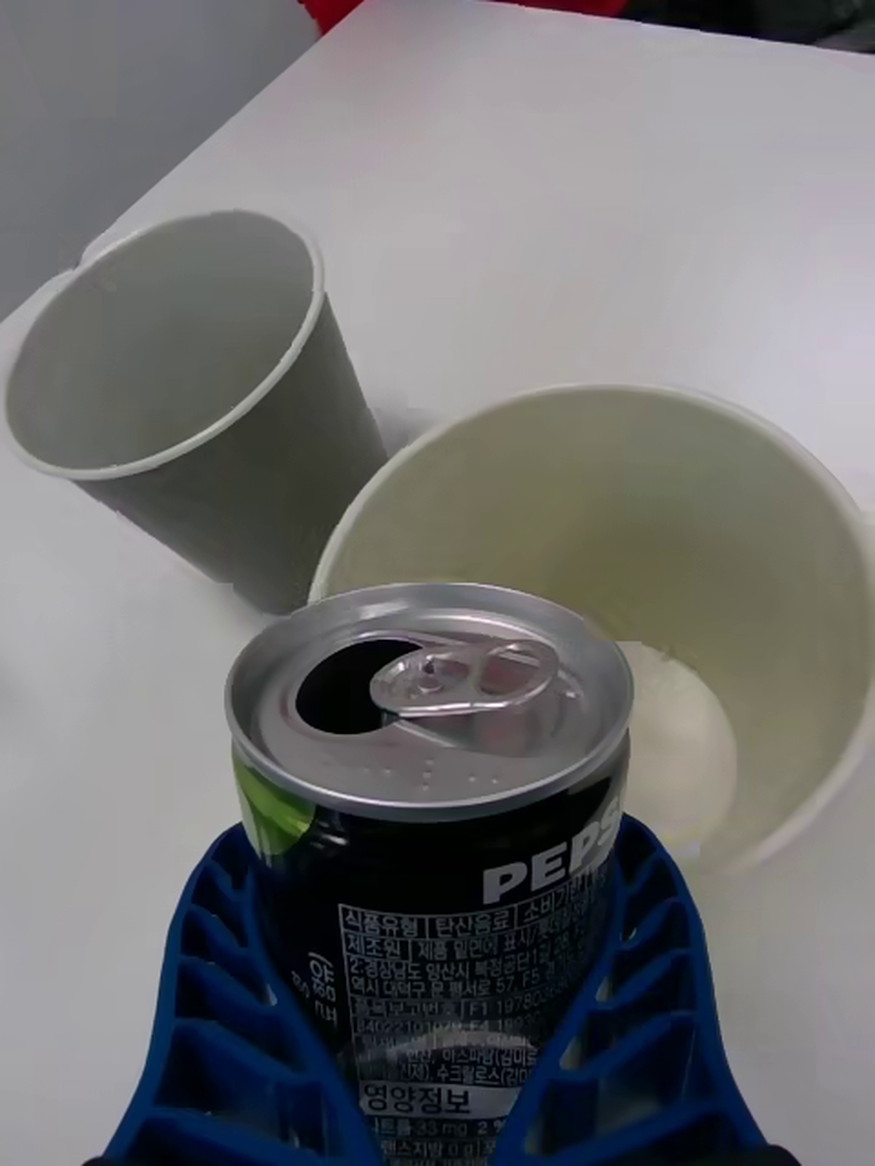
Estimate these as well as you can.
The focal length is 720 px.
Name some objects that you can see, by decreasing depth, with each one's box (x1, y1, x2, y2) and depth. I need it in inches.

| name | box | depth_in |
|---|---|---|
| white paper cup | [4, 210, 385, 612] | 20.8 |
| white paper cup | [312, 386, 873, 867] | 13.5 |

